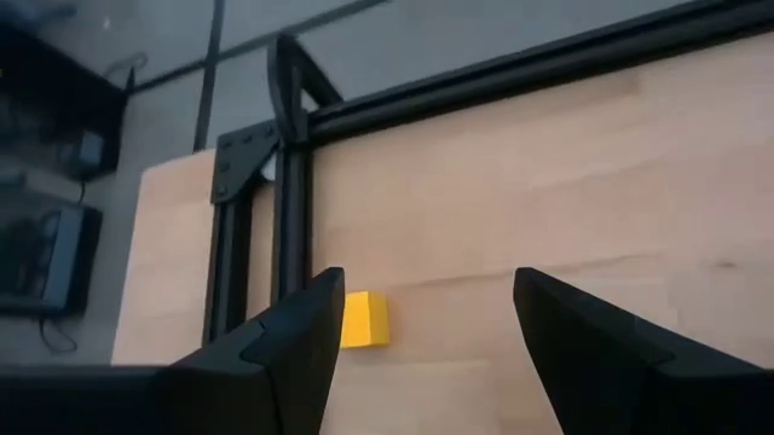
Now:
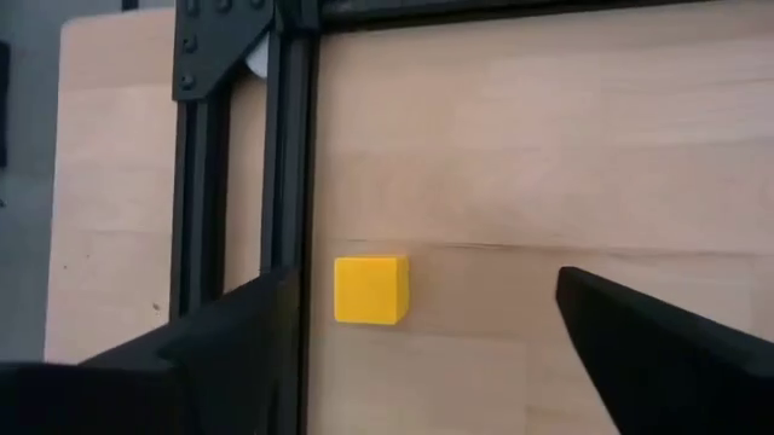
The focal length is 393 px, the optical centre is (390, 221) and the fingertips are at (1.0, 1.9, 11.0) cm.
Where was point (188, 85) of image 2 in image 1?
[222, 192]
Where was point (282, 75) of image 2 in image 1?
[285, 177]
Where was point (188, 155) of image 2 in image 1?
[220, 242]
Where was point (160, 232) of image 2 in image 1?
[198, 309]
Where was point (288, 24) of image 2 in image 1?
[287, 142]
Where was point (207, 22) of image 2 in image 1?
[236, 150]
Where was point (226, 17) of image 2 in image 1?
[248, 145]
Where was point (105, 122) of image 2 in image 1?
[165, 232]
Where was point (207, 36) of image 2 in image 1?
[235, 159]
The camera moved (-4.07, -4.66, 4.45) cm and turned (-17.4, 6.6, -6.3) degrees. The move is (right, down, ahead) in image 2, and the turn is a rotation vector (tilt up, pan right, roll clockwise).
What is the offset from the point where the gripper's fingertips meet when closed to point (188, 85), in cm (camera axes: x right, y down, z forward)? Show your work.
In image 1: (222, 192)
Lens distortion: small
With the camera's turn undone = (222, 192) rotated by (17.4, -6.6, 6.3) degrees = (160, 35)
Disparity in y = 35 - 85 = -50 px
Pixels from centre = 35 - 221 = -186 px
Depth = (focal length · move down - pixels from centre · move ahead) / disparity = (393 · (-4.66) - (-186) · 4.45) / (-50) = (-1831.38 - (-827.7)) / (-50) = -1003.68 / (-50) = 20.1 cm
Right of the camera = (x - centre x) · depth / focal length = (188 - 390) · 20.1 / 393 = -10.3 cm
Down from the camera = (y - centre y) · depth / focal length = (85 - 221) · 20.1 / 393 = -7.0 cm
From the fingertips = (right, down, depth) - fingertips = (-10.3, -7.0, 20.1) - (1.0, 1.9, 11.0) = (-11.3, -8.9, 9.1) cm
Between the fingers? no
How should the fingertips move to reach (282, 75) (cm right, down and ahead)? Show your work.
In image 1: (285, 177)
Lens distortion: small
With the camera's turn undone = (285, 177) rotated by (17.4, -6.6, 6.3) degrees = (235, 27)
Disparity in y = 27 - 75 = -48 px
Pixels from centre = 27 - 221 = -194 px
Depth = (focal length · move down - pixels from centre · move ahead) / disparity = (393 · (-4.66) - (-194) · 4.45) / (-48) = (-1831.38 - (-863.3)) / (-48) = -968.08 / (-48) = 20.2 cm
Right of the camera = (x - centre x) · depth / focal length = (282 - 390) · 20.2 / 393 = -5.6 cm
Down from the camera = (y - centre y) · depth / focal length = (75 - 221) · 20.2 / 393 = -7.5 cm
From the fingertips = (right, down, depth) - fingertips = (-5.6, -7.5, 20.2) - (1.0, 1.9, 11.0) = (-6.6, -9.4, 9.2) cm
Between the fingers? no
